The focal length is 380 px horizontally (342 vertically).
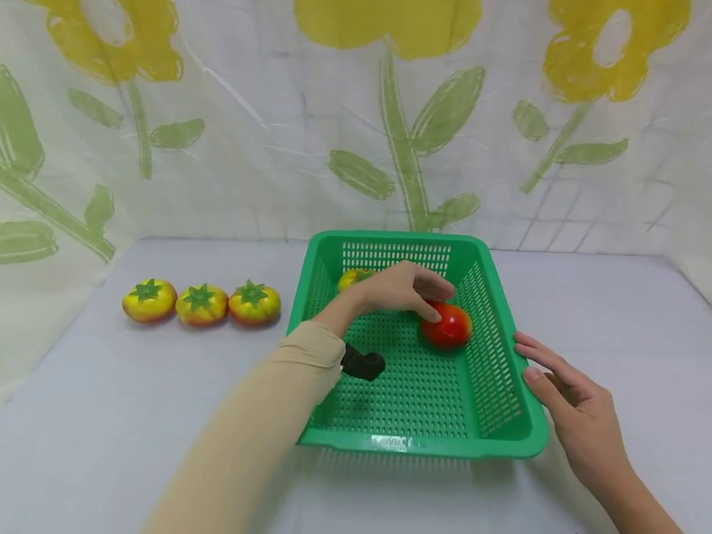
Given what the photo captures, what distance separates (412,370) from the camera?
0.52 m

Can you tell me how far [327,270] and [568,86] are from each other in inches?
16.62

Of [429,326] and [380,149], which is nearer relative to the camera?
[429,326]

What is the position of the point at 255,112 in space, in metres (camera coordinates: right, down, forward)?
(-0.144, -0.246, 0.533)

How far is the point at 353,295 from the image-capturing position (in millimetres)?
419

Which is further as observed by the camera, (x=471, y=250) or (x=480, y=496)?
(x=471, y=250)

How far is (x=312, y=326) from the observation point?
375 millimetres

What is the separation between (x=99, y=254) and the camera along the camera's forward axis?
604 millimetres

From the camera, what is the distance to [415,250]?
58.3cm

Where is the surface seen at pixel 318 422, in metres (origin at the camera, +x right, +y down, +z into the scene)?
(-0.046, 0.208, 0.453)

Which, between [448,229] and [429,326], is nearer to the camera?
[429,326]

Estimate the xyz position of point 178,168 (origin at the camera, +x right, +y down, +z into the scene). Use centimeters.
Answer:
(-28.7, -17.7, 59.8)

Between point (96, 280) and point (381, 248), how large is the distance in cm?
47.2

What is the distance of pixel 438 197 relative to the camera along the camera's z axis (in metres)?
0.62

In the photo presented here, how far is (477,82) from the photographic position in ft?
1.62

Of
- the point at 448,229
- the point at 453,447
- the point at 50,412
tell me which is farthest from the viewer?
the point at 448,229

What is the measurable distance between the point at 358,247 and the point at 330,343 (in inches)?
9.90

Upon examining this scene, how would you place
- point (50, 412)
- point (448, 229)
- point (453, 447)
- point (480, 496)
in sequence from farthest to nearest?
1. point (448, 229)
2. point (50, 412)
3. point (480, 496)
4. point (453, 447)

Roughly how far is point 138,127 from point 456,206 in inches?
20.07

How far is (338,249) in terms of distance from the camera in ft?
1.94

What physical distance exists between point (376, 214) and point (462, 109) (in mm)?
226

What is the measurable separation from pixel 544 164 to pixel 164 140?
0.58 meters

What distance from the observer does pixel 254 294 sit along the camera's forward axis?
0.54m
